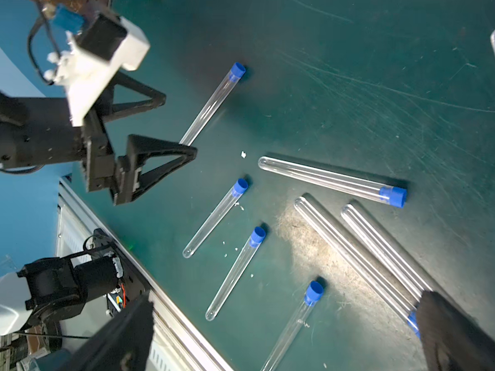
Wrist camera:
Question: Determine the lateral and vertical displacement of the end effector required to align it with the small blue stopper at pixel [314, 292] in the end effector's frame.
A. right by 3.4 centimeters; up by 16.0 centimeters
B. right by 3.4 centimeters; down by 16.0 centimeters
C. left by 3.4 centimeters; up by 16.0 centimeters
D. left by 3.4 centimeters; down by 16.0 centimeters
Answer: B

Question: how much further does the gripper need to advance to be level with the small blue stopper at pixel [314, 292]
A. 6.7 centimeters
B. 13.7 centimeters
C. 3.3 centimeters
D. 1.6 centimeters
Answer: B

